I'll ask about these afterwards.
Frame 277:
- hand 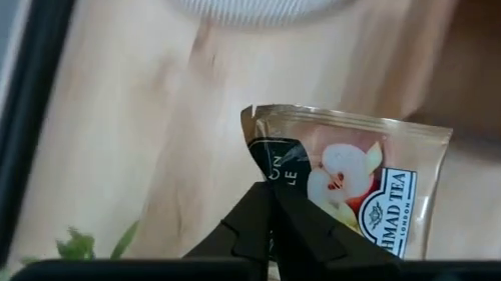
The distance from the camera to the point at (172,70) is 22.1 cm.
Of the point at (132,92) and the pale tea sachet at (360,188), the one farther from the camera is the point at (132,92).
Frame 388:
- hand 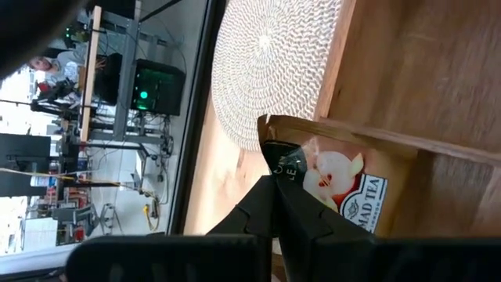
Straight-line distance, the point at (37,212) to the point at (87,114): 241.9 cm.
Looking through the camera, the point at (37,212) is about 351.0 cm away.
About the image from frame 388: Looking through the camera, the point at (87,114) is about 215.9 cm away.
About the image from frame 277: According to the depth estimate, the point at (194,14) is 21.6 cm from the camera.
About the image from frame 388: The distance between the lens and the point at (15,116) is 302.1 cm.
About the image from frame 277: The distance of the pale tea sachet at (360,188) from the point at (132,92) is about 17.6 cm.
